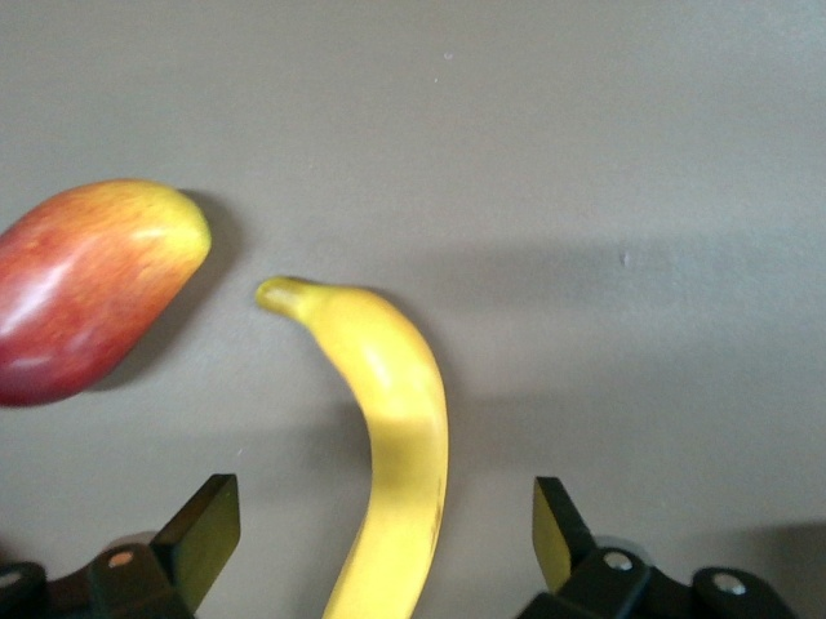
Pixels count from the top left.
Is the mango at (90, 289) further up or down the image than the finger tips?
up
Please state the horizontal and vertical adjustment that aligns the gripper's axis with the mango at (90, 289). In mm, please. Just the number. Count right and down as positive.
[-113, -70]
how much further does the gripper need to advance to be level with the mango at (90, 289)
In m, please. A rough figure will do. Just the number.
0.03
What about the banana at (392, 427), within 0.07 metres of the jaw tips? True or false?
true
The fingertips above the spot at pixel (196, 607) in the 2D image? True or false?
true
